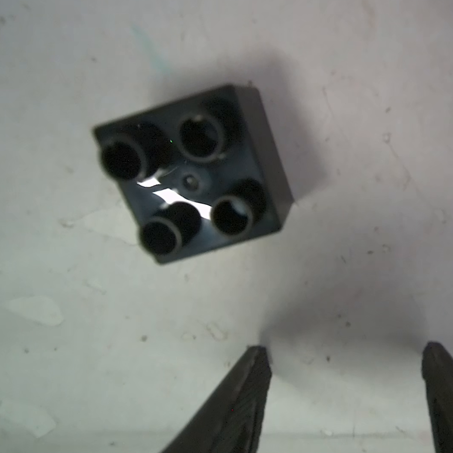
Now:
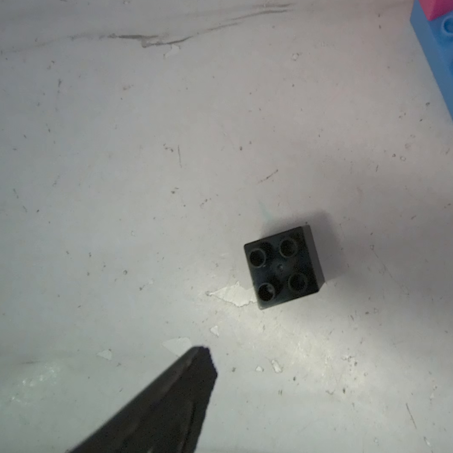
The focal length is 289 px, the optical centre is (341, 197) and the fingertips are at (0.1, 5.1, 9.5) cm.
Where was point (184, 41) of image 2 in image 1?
out of view
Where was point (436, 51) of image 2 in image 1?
out of view
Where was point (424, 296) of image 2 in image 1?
out of view
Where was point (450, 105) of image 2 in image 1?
out of view
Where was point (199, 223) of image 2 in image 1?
[1, 78]
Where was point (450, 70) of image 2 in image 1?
out of view
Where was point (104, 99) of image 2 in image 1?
out of view
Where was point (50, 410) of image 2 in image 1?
out of view
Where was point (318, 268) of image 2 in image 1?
[277, 179]
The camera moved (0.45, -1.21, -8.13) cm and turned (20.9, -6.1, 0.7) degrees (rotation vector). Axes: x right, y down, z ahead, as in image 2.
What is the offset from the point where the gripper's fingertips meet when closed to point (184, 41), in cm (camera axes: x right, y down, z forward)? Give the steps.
Same point in image 1: out of view, so can't triangulate
Depth: about 17.8 cm
Right of the camera: about -9.7 cm
Down from the camera: about -9.0 cm
From the fingertips = (right, down, depth) - fingertips = (-9.7, -9.0, 17.8) - (0.1, 5.1, 9.5) = (-9.8, -14.1, 8.3) cm
Between the fingers? no
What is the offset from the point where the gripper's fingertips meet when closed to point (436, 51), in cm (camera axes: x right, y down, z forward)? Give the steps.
Same point in image 1: out of view, so can't triangulate
Depth: about 14.8 cm
Right of the camera: about 4.8 cm
Down from the camera: about -7.0 cm
From the fingertips = (right, down, depth) - fingertips = (4.8, -7.0, 14.8) - (0.1, 5.1, 9.5) = (4.7, -12.1, 5.3) cm
Between the fingers? no
